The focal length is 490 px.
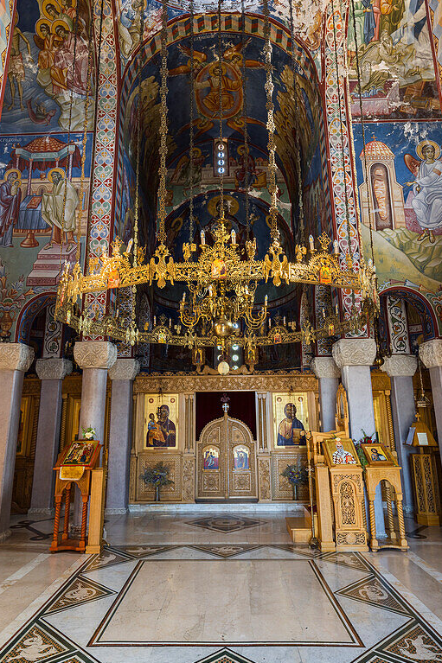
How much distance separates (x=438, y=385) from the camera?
33.6ft

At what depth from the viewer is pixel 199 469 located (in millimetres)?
13937

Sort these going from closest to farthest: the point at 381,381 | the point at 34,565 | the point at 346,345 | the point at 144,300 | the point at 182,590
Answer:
the point at 182,590 < the point at 34,565 < the point at 346,345 < the point at 381,381 < the point at 144,300

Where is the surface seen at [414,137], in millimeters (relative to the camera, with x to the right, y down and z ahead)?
(4232, -4245, 10534)

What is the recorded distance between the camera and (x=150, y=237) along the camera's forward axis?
17062 millimetres

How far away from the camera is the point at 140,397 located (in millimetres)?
14095

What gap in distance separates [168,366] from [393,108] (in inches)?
513

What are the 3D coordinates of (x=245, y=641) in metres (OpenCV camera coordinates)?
(0.24, 3.09, 5.17)

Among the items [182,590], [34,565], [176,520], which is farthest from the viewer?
[176,520]

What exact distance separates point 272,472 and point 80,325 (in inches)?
314

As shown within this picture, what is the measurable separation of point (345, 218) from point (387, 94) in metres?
3.09

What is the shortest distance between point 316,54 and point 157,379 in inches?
362

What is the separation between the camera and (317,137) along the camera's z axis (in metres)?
11.6

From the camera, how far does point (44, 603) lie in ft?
20.8

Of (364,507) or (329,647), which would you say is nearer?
(329,647)

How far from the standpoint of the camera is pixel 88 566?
8035 millimetres

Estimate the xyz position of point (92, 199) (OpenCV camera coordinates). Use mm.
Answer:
(-2735, -2823, 10339)

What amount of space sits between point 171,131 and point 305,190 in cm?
539

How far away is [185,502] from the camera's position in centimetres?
1358

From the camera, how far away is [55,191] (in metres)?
11.0

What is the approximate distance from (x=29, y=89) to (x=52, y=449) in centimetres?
845

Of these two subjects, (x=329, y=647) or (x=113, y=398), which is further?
(x=113, y=398)

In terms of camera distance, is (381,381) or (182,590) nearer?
(182,590)
